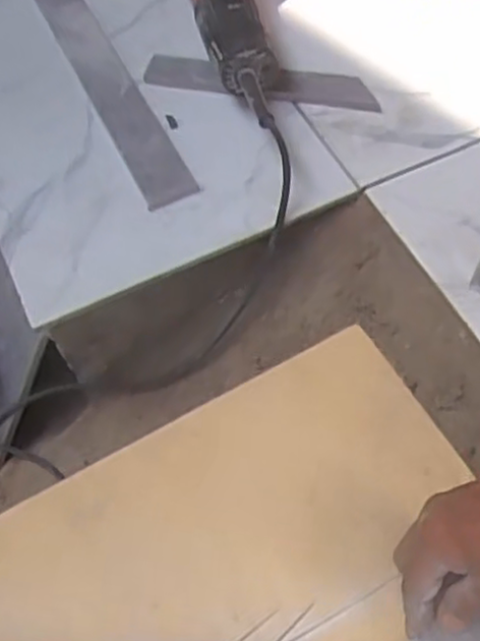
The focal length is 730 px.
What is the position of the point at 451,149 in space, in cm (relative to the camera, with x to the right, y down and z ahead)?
(19.6, -15.8, 66.8)

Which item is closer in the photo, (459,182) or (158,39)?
(459,182)

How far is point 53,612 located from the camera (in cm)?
50.2

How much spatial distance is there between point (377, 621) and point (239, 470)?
14.3 centimetres

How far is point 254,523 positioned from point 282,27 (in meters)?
0.511

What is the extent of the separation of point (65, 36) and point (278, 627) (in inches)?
24.92

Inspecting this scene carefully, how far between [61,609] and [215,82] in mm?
497

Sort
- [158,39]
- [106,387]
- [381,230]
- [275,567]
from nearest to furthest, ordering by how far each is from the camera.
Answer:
[275,567], [381,230], [106,387], [158,39]

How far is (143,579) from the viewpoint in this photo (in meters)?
0.503

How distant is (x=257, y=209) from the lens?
0.658 metres

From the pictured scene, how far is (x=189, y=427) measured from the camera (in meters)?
0.558

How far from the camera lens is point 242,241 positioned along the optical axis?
2.109 ft

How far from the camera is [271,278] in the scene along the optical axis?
673 mm

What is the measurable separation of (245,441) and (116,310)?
19.3 cm

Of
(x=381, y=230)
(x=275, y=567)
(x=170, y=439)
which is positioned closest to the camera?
(x=275, y=567)

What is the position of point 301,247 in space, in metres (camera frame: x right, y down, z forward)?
(0.056, -0.064, 0.658)

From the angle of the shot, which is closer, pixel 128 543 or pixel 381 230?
pixel 128 543

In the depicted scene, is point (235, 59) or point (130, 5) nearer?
point (235, 59)

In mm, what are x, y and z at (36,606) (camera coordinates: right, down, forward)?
(-138, 196, 505)

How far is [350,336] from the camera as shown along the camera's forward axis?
58.2 centimetres

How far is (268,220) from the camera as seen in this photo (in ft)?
2.136

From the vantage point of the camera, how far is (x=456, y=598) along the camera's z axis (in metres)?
0.407

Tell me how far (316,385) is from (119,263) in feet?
0.691
